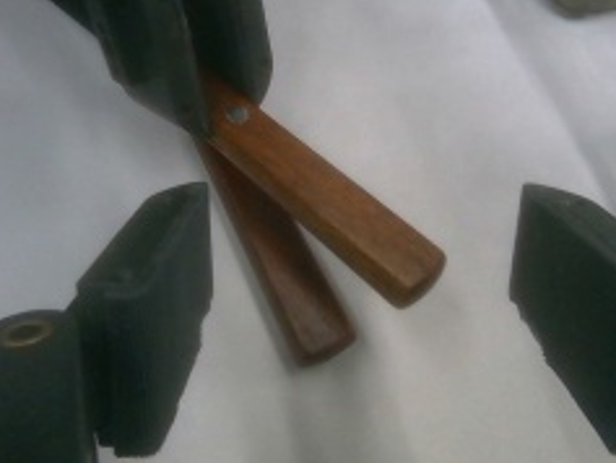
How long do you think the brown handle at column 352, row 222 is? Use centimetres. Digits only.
6.9
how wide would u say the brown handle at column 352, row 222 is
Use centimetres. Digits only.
1.3
